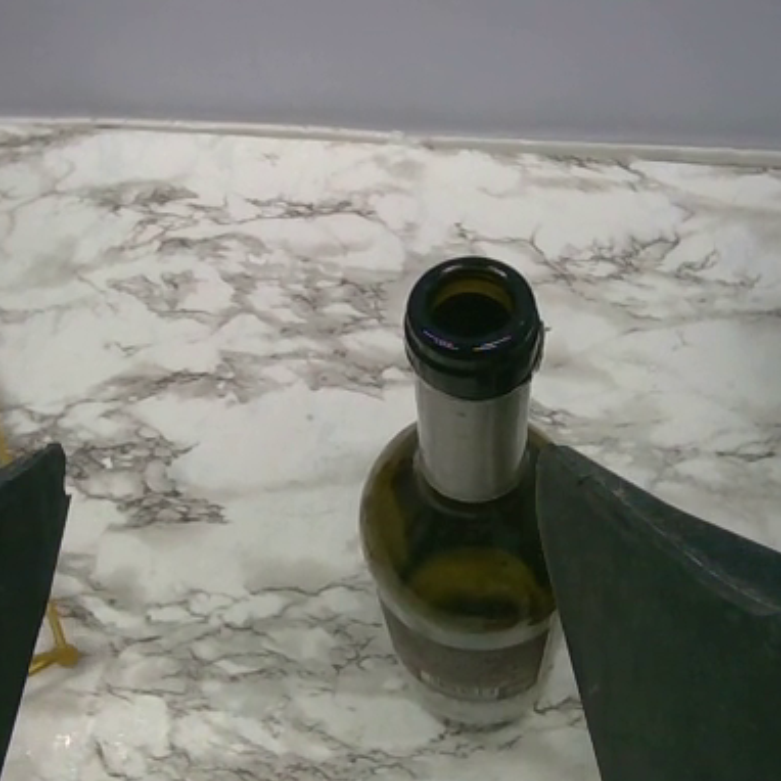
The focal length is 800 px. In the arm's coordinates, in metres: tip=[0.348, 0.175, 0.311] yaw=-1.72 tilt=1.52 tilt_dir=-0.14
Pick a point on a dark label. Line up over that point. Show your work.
Dark label: at (479, 675)
Where the gripper would land: (415, 770)
Error right in the picture ≈ 0.033 m
Error up in the picture ≈ 0.007 m
Picture right, in the arm's axes = (cos(yaw), sin(yaw)) = (cos(-1.72), sin(-1.72)) = (-0.149, -0.989)
Picture up, in the arm's axes = (-sin(yaw), cos(yaw)) = (0.989, -0.149)
Move = error right × picture right + error up × picture up = 0.033 × (-0.149, -0.989) + 0.007 × (0.989, -0.149) = (0.002, -0.034) m
Target = tip + move = (0.348, 0.175) + (0.002, -0.034) = (0.350, 0.141) m
Distance to move = √(0.002² + (-0.034)²) = 0.034 m
Already lined up (within 0.02 m)? 0.034 ≥ 0.02, so no
